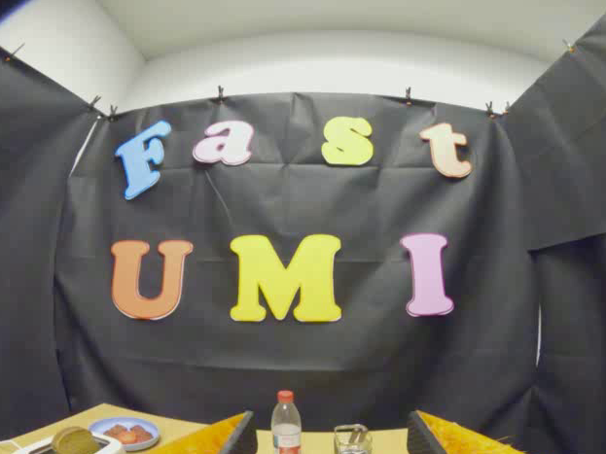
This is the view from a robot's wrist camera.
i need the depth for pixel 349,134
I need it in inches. 45.6 in.
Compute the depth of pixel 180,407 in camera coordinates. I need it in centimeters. 80.4 cm.
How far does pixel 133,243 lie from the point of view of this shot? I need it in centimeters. 102.0 cm.
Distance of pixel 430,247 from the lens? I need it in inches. 38.8 in.
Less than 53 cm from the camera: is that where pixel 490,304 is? Nope.
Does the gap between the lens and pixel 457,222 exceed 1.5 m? Nope.
